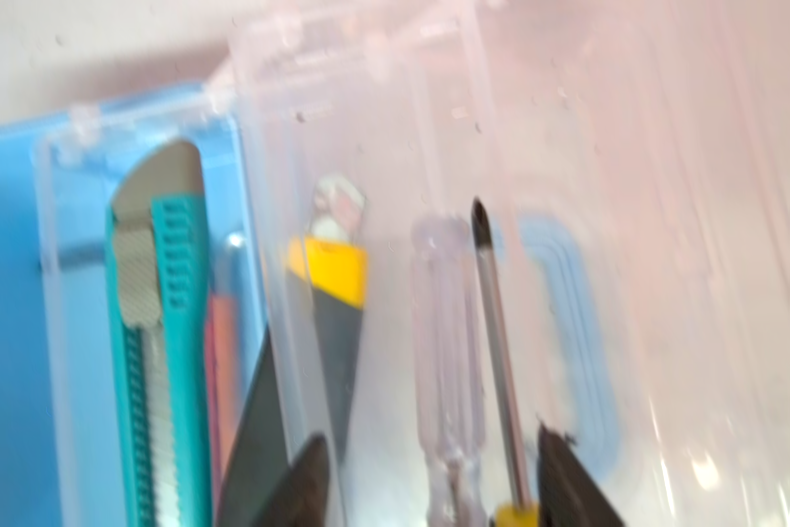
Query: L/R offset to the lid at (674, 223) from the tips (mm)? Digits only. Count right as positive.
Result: 132
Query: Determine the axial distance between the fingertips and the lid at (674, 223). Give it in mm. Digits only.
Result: 139
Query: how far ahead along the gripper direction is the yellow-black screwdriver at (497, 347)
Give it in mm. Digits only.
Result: 27
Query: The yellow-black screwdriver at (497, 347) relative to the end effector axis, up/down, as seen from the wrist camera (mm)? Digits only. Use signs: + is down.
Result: -4
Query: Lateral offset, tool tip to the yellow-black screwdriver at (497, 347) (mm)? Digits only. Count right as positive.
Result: 20
